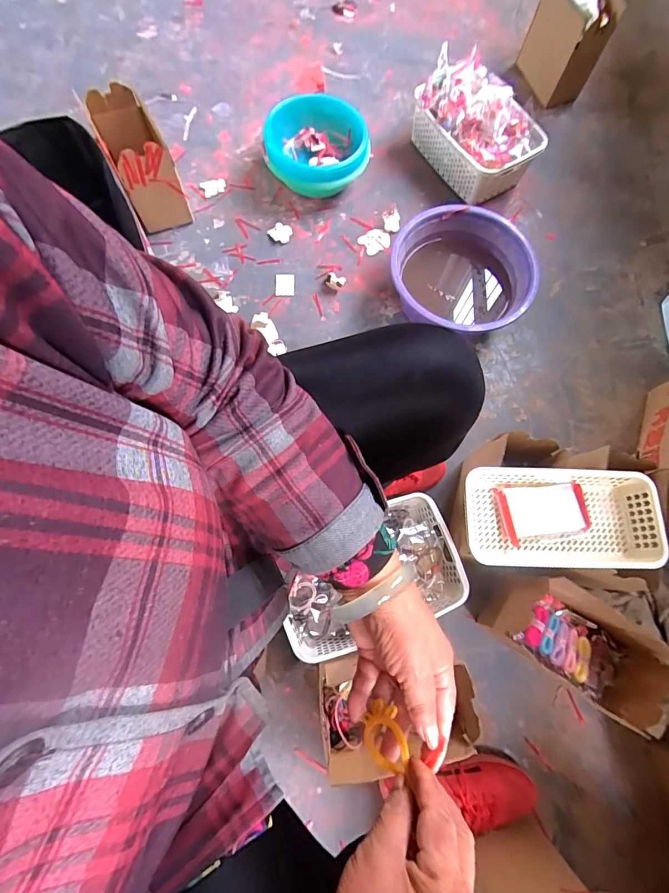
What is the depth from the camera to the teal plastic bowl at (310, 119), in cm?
91.9
